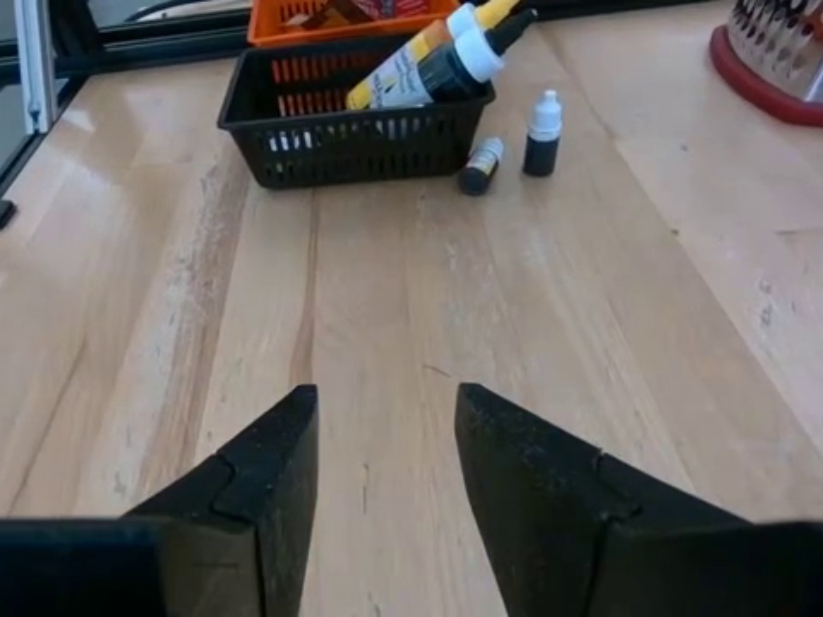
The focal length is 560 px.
(1) Would the white cap seen at column 544, row 129 survive a crop that discards everything to the left of the gripper?
Solution: yes
(2) Seen from the wrist camera, should the robot steer its gripper right or left to retreat from the white cap seen at column 544, row 129?
Solution: left
